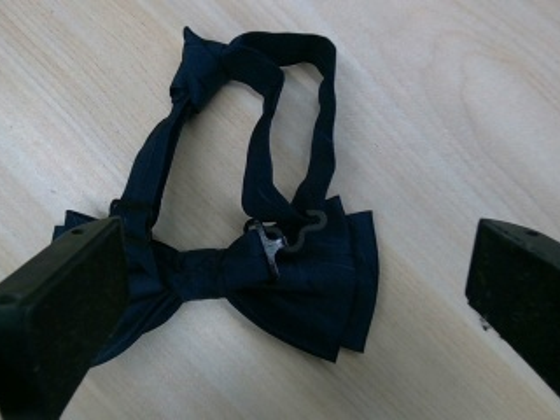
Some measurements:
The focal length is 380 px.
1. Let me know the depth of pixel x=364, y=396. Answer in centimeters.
Pixel x=364, y=396 sits about 13.9 cm away.
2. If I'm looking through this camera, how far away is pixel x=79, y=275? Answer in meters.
Around 0.070 m.
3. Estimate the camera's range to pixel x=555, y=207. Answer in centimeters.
Roughly 14.1 cm from the viewpoint.
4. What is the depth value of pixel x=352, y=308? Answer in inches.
5.2 in from the camera.
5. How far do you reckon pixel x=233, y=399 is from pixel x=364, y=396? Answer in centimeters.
roughly 4.8 cm
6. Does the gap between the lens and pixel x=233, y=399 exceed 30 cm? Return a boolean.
False
